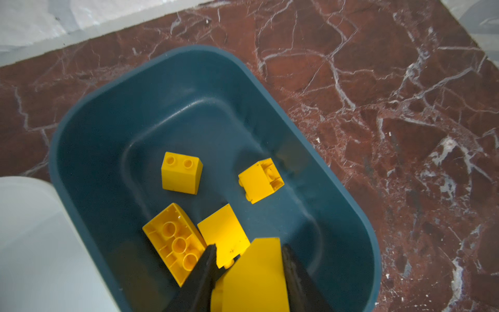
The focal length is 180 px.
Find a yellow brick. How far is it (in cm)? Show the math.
Location: (181, 167)
Opposite edges: (177, 191), (184, 155)
Size in the image = √((184 - 177)² + (191 - 155)²) = 37 px
Physical size ≈ 3.5 cm
Distance = focal length × physical size / size in the image = 180 × 3.5 / 37 = 17.0 cm
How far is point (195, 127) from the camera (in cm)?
20.2
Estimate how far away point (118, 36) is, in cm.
22.6
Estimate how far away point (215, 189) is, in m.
0.189
